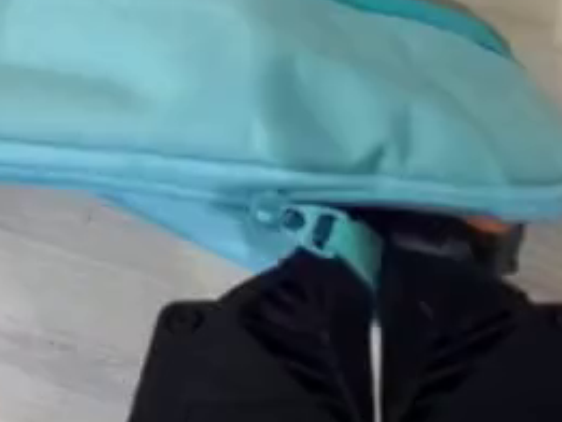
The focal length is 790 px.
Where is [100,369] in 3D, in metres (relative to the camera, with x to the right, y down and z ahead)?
(-0.074, 0.066, 0.338)

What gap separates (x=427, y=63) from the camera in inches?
8.60

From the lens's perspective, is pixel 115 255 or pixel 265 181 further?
pixel 115 255

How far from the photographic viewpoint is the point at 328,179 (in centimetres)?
19.4

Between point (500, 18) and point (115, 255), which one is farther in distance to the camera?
point (115, 255)

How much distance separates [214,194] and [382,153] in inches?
1.69

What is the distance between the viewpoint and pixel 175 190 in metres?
0.197

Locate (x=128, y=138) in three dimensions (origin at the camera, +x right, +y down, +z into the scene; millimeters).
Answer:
(-36, -17, 195)

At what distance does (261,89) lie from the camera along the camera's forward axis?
0.658 feet

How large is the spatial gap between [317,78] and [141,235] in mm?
138

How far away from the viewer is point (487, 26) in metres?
0.245

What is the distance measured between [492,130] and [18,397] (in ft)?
0.795

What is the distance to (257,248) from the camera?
208 millimetres

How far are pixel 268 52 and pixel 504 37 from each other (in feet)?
0.328

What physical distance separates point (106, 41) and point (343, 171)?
0.069 m

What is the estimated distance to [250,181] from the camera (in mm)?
195

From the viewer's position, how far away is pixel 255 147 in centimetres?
19.4

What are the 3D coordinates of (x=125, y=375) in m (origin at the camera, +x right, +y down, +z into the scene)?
(-0.063, 0.069, 0.338)

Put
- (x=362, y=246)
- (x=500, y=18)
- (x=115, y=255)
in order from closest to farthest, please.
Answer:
1. (x=362, y=246)
2. (x=500, y=18)
3. (x=115, y=255)

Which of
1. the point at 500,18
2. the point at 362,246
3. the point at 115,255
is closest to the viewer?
the point at 362,246

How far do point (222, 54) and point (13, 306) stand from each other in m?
0.183

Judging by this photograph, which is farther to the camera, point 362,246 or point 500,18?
point 500,18

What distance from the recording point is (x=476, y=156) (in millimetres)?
198
